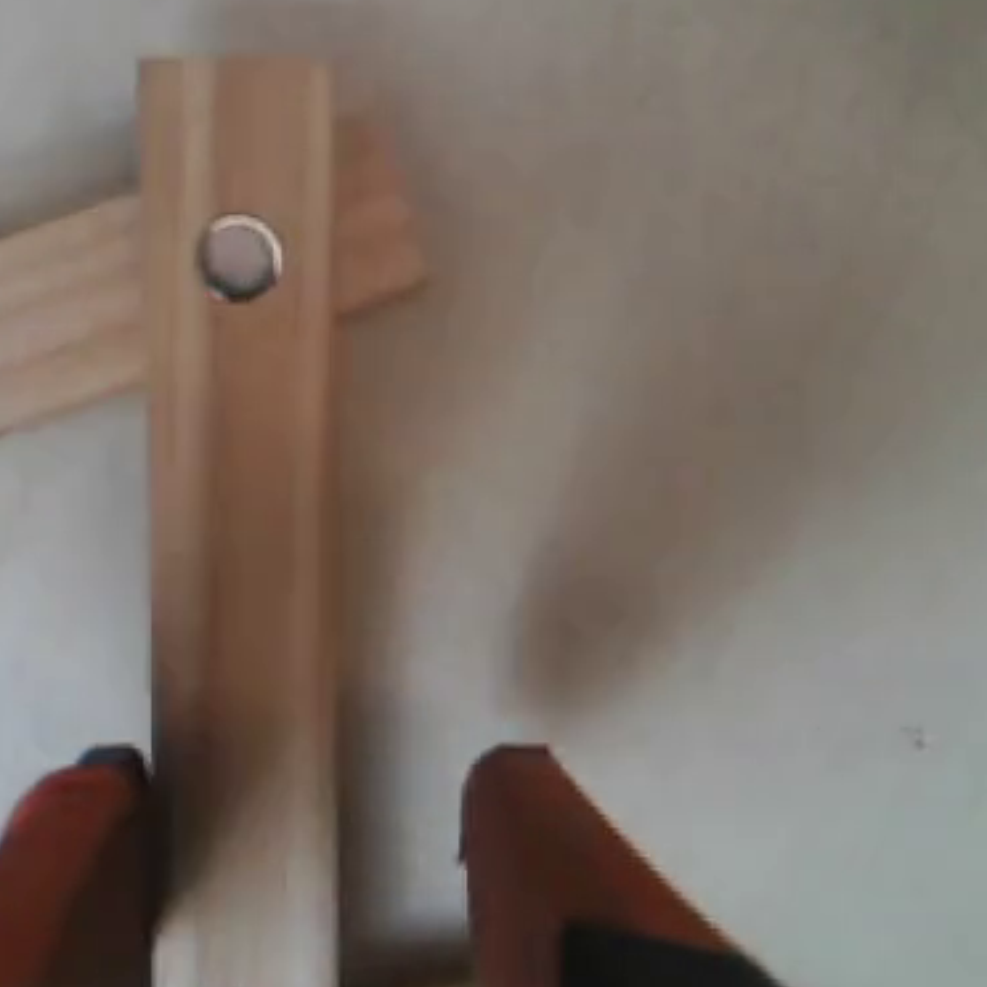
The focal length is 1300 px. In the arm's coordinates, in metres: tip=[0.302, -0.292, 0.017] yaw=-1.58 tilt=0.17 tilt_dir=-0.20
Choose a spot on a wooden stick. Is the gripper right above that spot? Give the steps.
Wooden stick: pixel (237, 133)
Where the gripper would land: (323, 841)
Offset right in the picture: about -0.008 m
Offset up in the picture: about 0.063 m
Picture right, in the arm's axes = (cos(yaw), sin(yaw)) = (cos(-1.58), sin(-1.58)) = (-0.009, -1.000)
Picture up, in the arm's axes = (-sin(yaw), cos(yaw)) = (1.000, -0.009)
Move = offset right * picture right + offset up * picture up = -0.008 * (-0.009, -1.000) + 0.063 * (1.000, -0.009) = (0.063, 0.007) m
Goal = tip + move = (0.302, -0.292) + (0.063, 0.007) = (0.365, -0.285) m
Distance to move = sqrt(0.063^2 + 0.007^2) = 0.063 m
Lined up (within 0.02 m)? 0.063 >= 0.02, so no
